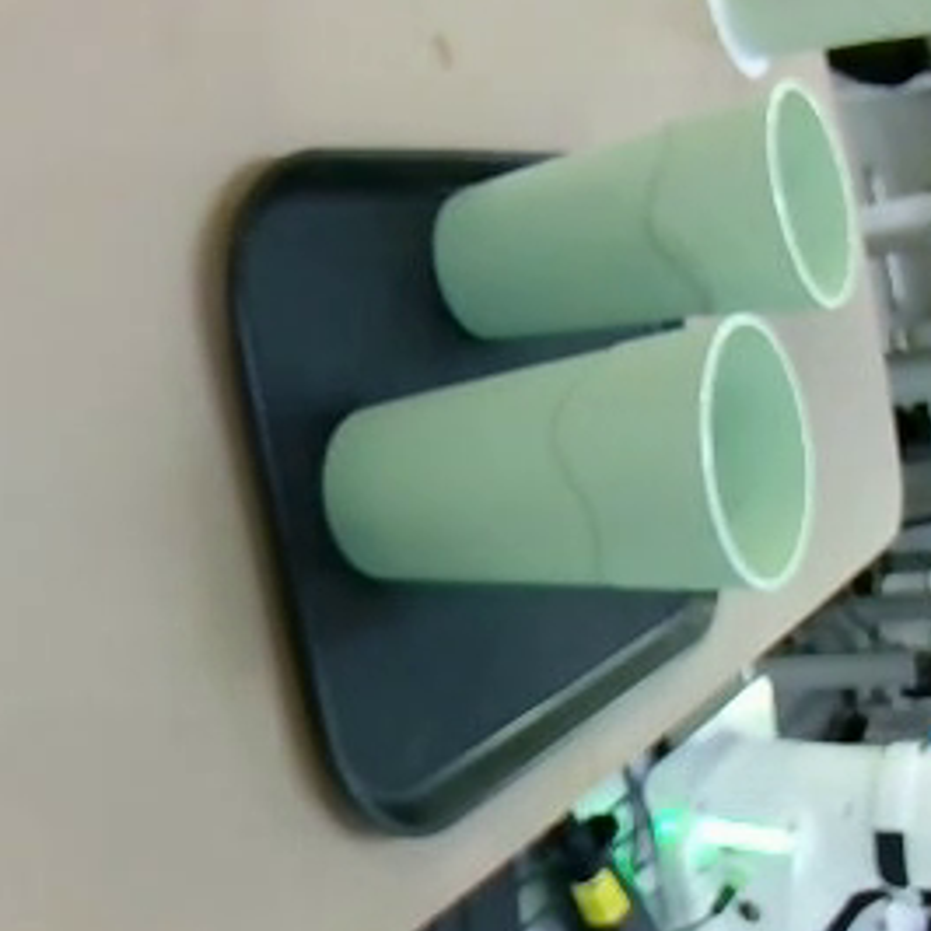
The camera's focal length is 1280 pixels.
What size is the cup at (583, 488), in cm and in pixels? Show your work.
Physical size: about 17.2 cm
Opposite edges: (336, 541), (808, 440)
Size in pixels = sqrt((808 - 336)^2 + (541 - 440)^2) = 483 px
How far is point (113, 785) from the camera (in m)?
0.39
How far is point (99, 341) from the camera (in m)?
0.39
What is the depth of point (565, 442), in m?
0.39
